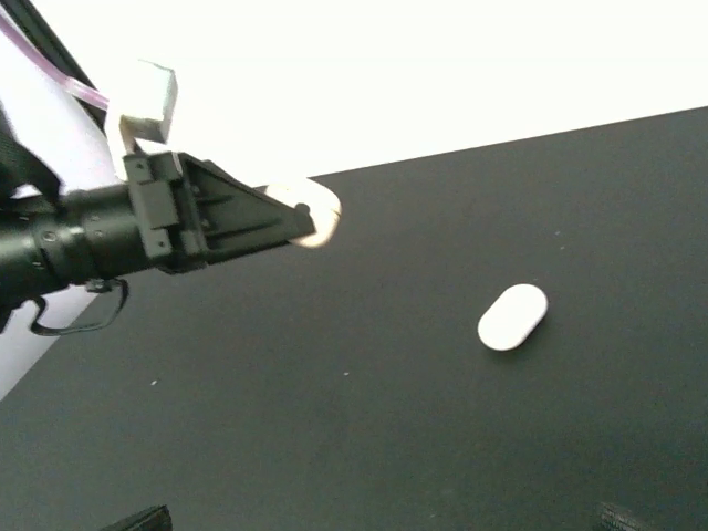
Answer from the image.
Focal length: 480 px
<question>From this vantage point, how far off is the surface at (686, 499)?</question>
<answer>~266 millimeters</answer>
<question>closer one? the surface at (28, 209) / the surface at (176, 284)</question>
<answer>The surface at (28, 209)</answer>
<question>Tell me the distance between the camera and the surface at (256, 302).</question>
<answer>~586 millimeters</answer>
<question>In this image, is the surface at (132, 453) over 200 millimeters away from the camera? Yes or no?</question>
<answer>Yes</answer>
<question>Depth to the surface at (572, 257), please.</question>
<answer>~435 millimeters</answer>
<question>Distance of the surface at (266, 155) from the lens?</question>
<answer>~810 millimeters</answer>
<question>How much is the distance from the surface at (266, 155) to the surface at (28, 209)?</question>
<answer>~560 millimeters</answer>
